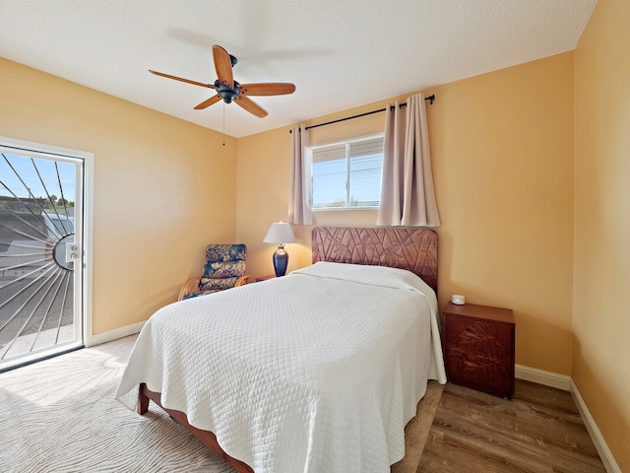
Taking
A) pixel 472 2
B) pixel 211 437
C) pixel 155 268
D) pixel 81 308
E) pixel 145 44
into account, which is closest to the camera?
pixel 211 437

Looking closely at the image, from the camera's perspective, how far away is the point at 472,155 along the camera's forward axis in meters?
2.58

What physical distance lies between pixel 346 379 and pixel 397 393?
491 millimetres

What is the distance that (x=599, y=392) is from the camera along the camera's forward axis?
1.65 metres

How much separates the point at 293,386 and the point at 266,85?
6.83 feet

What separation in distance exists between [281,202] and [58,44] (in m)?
2.62

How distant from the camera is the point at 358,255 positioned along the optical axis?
3160 mm

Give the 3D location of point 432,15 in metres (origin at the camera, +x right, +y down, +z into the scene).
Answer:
(0.81, -1.53, 1.84)

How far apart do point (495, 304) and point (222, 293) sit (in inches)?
97.1

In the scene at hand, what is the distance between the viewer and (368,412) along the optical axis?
3.64ft

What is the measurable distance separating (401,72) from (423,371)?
2623 millimetres

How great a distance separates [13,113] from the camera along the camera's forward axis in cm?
241

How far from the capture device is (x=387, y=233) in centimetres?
299

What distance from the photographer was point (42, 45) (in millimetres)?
2168

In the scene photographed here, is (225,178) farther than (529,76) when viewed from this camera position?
Yes

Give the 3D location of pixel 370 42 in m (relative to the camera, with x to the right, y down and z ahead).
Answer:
(0.44, -1.54, 2.12)

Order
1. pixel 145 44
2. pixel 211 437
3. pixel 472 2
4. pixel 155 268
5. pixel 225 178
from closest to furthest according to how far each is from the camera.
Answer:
pixel 211 437 < pixel 472 2 < pixel 145 44 < pixel 155 268 < pixel 225 178

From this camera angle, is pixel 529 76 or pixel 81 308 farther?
pixel 81 308

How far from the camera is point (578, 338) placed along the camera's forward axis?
2078 millimetres

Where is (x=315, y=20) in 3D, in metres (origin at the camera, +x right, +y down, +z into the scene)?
(0.00, -1.54, 1.90)

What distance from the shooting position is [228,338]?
4.59 feet

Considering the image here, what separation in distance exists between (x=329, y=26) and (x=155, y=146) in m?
2.65
